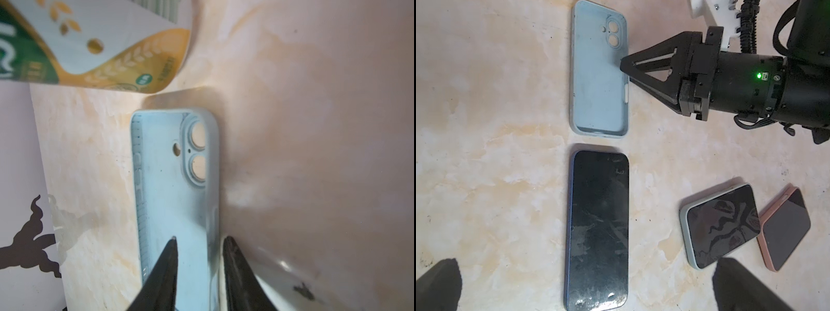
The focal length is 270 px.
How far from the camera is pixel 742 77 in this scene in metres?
0.259

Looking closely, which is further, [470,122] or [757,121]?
[757,121]

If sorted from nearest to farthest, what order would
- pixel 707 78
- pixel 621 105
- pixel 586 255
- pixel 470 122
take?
pixel 470 122, pixel 707 78, pixel 586 255, pixel 621 105

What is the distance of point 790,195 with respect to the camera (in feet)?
1.683

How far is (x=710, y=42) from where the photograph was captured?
24.9 cm

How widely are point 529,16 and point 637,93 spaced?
15.8 centimetres

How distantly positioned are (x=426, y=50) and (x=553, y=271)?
0.221 m

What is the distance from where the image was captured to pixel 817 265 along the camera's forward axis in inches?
21.96

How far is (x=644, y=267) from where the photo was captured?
0.328 m

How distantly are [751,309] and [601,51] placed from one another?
11.07 inches

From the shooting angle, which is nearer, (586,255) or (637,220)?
(586,255)

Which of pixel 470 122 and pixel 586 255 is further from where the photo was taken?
pixel 586 255

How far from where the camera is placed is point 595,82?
306 mm

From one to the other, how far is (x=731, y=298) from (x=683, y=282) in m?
0.283

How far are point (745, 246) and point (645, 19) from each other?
0.341 metres

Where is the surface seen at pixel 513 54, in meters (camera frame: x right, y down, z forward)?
(-0.111, -0.095, 0.250)

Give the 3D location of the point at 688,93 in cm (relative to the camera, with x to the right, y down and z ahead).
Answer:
(6.1, -5.7, 26.4)

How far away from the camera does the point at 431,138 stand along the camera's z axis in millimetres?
204

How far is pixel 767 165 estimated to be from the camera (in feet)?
1.647

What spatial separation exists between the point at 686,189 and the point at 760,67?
174 mm

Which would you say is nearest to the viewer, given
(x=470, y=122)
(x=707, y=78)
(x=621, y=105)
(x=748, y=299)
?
(x=748, y=299)

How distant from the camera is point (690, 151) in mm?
392

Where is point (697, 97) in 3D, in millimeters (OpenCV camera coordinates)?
(66, -52, 254)
